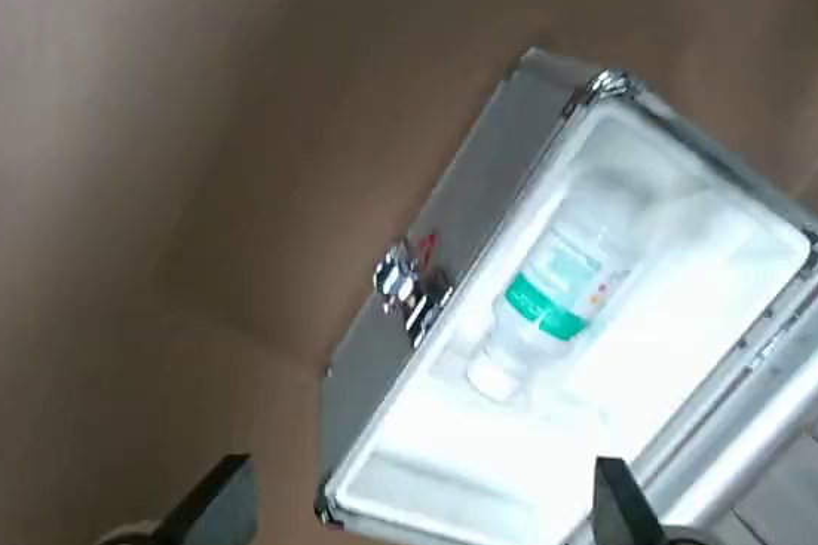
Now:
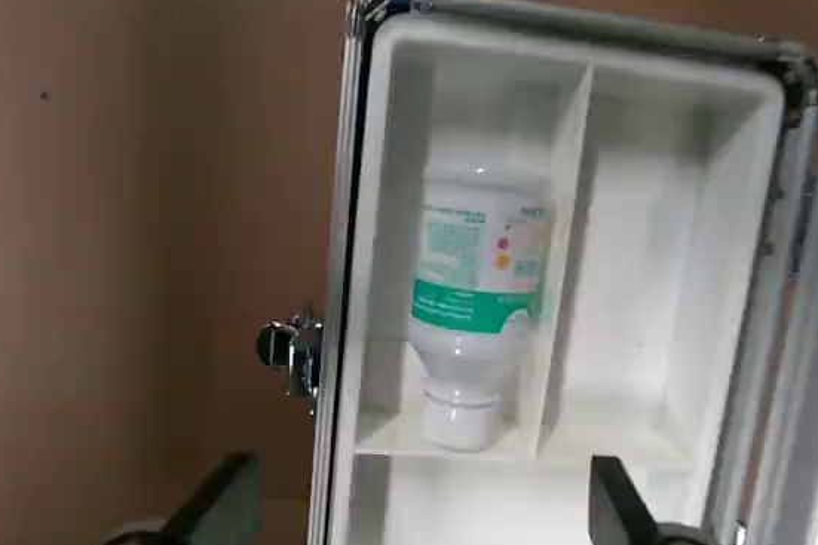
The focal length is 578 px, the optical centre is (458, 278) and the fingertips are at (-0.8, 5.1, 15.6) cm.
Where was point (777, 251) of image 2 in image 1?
[747, 349]
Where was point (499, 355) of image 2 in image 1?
[552, 352]
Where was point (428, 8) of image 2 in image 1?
[639, 104]
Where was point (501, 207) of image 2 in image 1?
[612, 263]
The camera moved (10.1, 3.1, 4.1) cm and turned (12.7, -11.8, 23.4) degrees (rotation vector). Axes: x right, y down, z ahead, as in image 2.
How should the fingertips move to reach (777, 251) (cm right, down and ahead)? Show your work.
Match in image 1: (747, 349)
Lens distortion: small
Without the rotation = (747, 349) rotated by (-12.7, 11.8, -23.4) degrees = (960, 329)
Shift in x = 960 - 777 = 183 px
Pixels from centre = 960 - 458 = 502 px
Depth = (focal length * move right - pixels from centre * move ahead) / shift = (578 * 10.1 - 502 * 4.1) / 183 = (5837.8 - 2058.2) / 183 = 3779.6 / 183 = 20.7 cm
Right of the camera = (x - centre x) * depth / focal length = (777 - 458) * 20.7 / 578 = 11.4 cm
Down from the camera = (y - centre y) * depth / focal length = (251 - 278) * 20.7 / 578 = -1.0 cm
Offset = (right, down, depth) - fingertips = (11.4, -1.0, 20.7) - (-0.8, 5.1, 15.6) = (12.2, -6.1, 5.1) cm
Between the fingers? no
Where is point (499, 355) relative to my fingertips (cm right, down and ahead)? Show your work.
Match in image 1: (552, 352)
Lens distortion: small
Without the rotation = (552, 352) rotated by (-12.7, 11.8, -23.4) degrees = (738, 419)
Shift in x = 738 - 499 = 239 px
Pixels from centre = 738 - 458 = 280 px
Depth = (focal length * move right - pixels from centre * move ahead) / shift = (578 * 10.1 - 280 * 4.1) / 239 = (5837.8 - 1148) / 239 = 4689.8 / 239 = 19.6 cm
Right of the camera = (x - centre x) * depth / focal length = (499 - 458) * 19.6 / 578 = 1.4 cm
Down from the camera = (y - centre y) * depth / focal length = (355 - 278) * 19.6 / 578 = 2.6 cm
Offset = (right, down, depth) - fingertips = (1.4, 2.6, 19.6) - (-0.8, 5.1, 15.6) = (2.2, -2.5, 4.0) cm
Between the fingers? no
